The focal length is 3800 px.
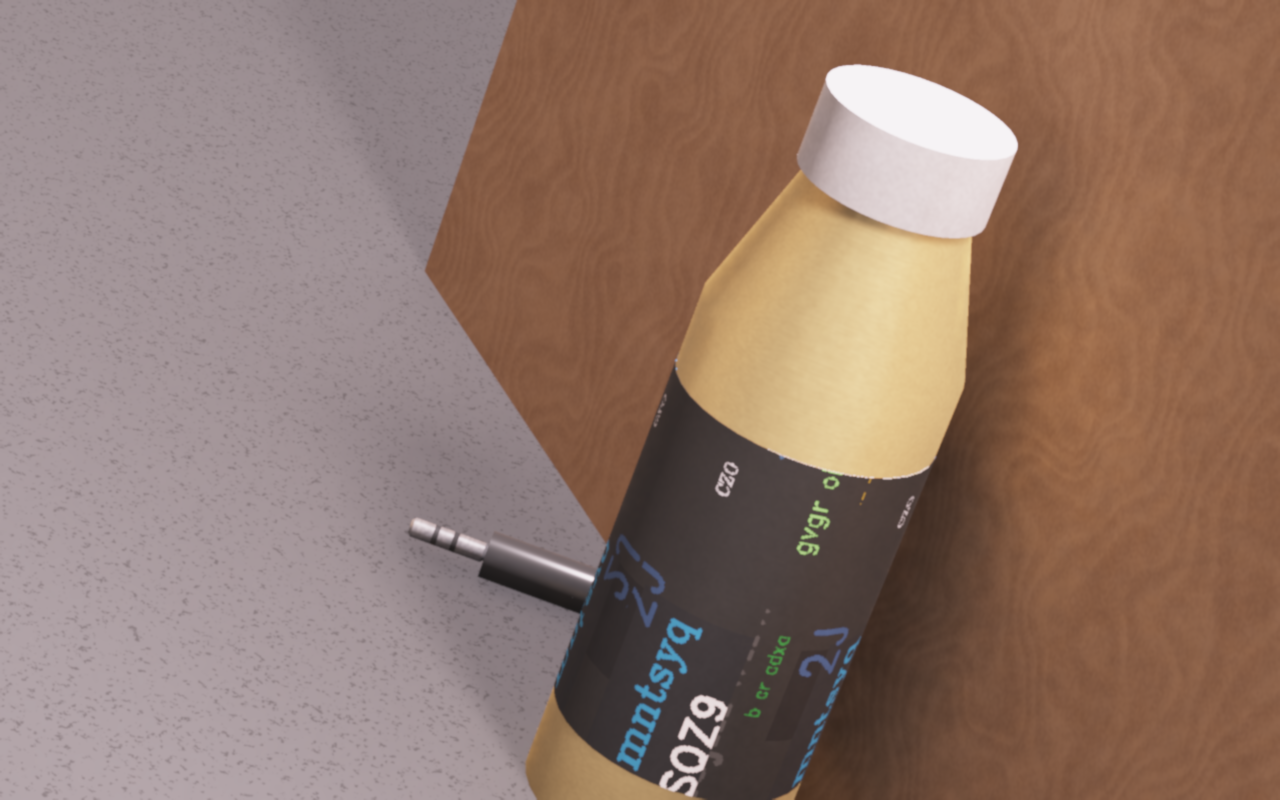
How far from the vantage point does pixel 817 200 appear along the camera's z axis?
560mm

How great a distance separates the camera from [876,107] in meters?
0.557

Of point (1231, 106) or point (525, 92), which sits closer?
point (1231, 106)

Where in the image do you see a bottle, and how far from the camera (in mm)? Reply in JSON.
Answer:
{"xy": [781, 461], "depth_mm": 563}

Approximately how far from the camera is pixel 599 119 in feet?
2.329

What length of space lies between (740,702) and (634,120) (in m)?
0.153

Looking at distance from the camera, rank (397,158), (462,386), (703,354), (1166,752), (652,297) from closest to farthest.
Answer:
(1166,752), (703,354), (652,297), (462,386), (397,158)

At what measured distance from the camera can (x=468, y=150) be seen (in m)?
0.759

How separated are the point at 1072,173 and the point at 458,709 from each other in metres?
0.135

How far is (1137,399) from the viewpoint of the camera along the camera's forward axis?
0.550m

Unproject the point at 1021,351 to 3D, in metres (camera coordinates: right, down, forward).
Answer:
(0.058, -0.007, 0.577)

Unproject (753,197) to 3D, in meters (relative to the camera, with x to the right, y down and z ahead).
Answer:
(0.020, -0.035, 0.655)

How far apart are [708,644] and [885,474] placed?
38 millimetres

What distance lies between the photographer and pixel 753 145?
0.657m

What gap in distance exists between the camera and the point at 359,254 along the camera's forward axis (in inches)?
30.22

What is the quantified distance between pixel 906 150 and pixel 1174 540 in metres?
0.068

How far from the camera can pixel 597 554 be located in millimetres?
684

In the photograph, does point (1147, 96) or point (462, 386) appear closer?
point (1147, 96)
